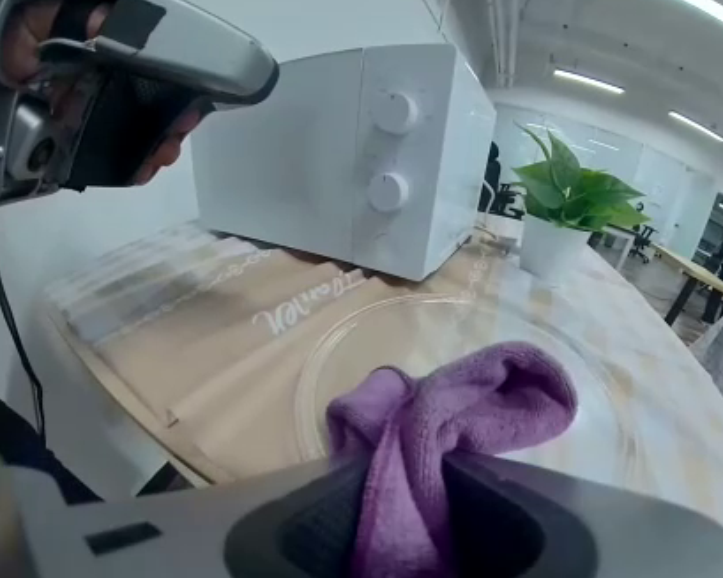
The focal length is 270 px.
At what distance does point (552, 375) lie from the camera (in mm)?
94

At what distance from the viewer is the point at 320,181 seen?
0.32 metres

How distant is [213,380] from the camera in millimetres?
157

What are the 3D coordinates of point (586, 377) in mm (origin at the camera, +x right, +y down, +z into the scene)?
(196, 75, 176)

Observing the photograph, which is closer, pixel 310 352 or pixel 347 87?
pixel 310 352

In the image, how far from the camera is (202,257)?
0.39 meters

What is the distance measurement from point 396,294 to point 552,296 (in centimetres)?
22.4

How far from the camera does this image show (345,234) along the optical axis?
33.1 centimetres

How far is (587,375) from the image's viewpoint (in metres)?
0.18

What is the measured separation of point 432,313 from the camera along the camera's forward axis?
26.6 centimetres

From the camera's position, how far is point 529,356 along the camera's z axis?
0.10 meters

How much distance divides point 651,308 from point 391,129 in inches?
20.29

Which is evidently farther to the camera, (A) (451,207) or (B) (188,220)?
(B) (188,220)

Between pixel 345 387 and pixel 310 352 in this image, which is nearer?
pixel 345 387

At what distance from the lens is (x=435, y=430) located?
8.5 centimetres

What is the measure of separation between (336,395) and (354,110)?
0.28 meters

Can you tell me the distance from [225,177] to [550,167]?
0.48 metres

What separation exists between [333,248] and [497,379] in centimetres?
28.4

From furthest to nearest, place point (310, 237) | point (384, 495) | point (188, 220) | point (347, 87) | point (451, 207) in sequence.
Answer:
1. point (188, 220)
2. point (310, 237)
3. point (451, 207)
4. point (347, 87)
5. point (384, 495)

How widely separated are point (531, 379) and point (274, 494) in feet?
0.35

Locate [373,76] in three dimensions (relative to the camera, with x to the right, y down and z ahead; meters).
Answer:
(0.005, -0.215, 0.239)

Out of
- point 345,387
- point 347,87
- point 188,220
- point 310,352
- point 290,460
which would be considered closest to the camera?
point 290,460

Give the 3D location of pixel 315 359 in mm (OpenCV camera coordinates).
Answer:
(-36, 54, 203)
